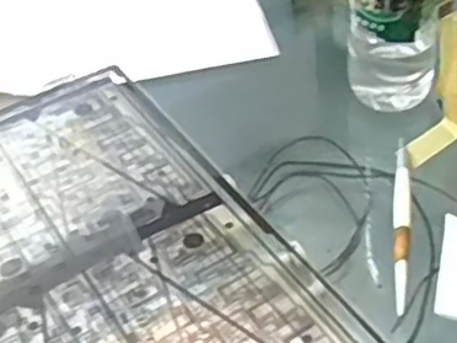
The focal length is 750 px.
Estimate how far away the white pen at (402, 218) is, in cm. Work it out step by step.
Edges: (402, 141), (401, 317)
Real size parallel to the image plane ≈ 10.8 cm
Size in pixels = √((402 - 401)² + (317 - 141)²) = 176 px
Depth = focal length × real size / size in pixels = 750 × 10.8 / 176 = 46.0 cm
